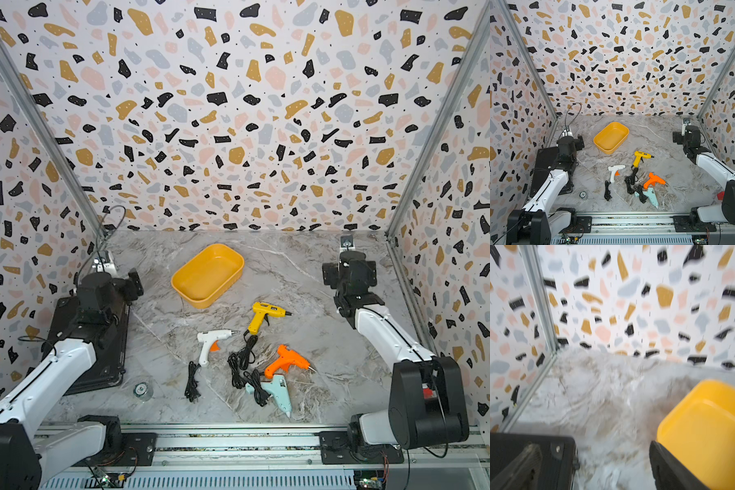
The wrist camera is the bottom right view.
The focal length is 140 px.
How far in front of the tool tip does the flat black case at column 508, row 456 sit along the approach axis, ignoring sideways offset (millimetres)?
79 mm.
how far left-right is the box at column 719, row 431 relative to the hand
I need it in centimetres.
Right by 27.9 cm.
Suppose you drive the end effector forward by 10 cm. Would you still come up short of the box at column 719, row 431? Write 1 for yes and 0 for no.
1
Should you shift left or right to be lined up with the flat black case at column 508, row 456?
Left.
